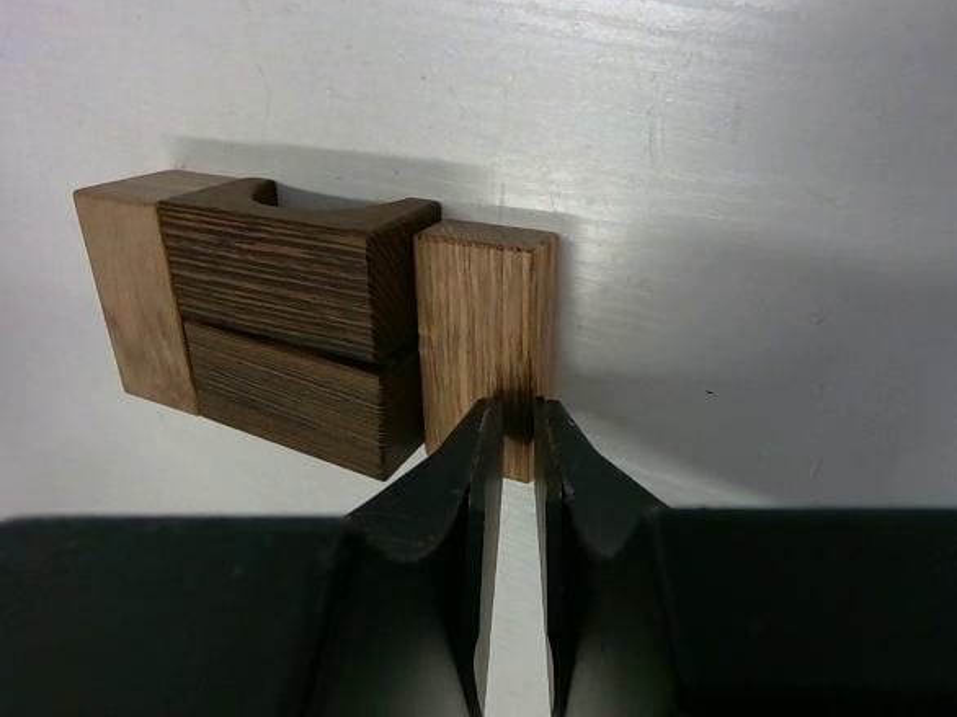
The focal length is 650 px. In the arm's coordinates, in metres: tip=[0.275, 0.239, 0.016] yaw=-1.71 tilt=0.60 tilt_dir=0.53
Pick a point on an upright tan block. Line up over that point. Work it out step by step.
Upright tan block: pixel (485, 325)
Spot straight below the gripper: (516, 412)
Error right in the image ~ -0.006 m
Error up in the image ~ 0.022 m
Image right, in the arm's axes = (cos(yaw), sin(yaw)) = (cos(-1.71), sin(-1.71)) = (-0.139, -0.990)
Image up, in the arm's axes = (-sin(yaw), cos(yaw)) = (0.990, -0.139)
Move = error right * image right + error up * image up = -0.006 * (-0.139, -0.990) + 0.022 * (0.990, -0.139) = (0.023, 0.003) m
Goal = tip + move = (0.275, 0.239) + (0.023, 0.003) = (0.298, 0.242) m
Length of the move = sqrt(0.023**2 + 0.003**2) = 0.023 m
Lined up before the move (within 0.02 m)? 0.023 >= 0.02, so no
